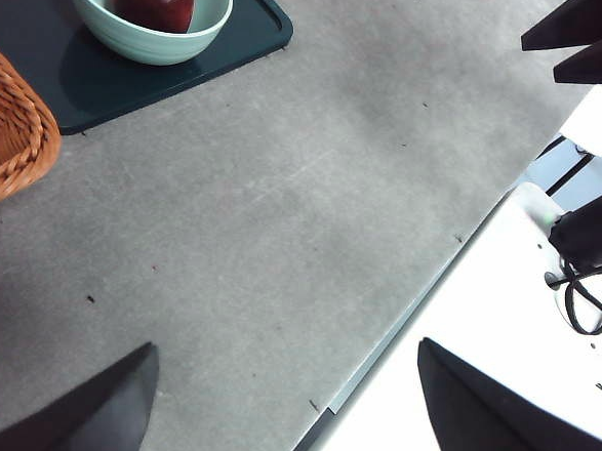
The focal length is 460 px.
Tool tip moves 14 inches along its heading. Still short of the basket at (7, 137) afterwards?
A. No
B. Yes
A
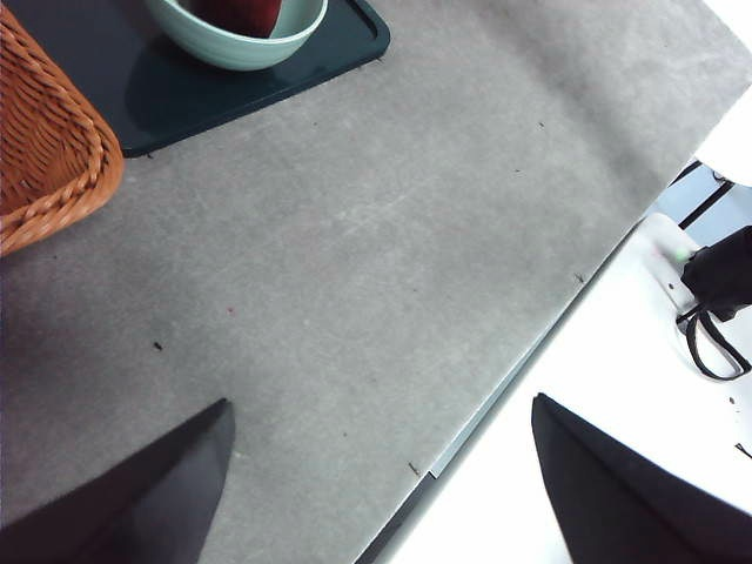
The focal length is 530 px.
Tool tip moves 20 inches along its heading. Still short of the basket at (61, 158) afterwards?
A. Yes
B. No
B
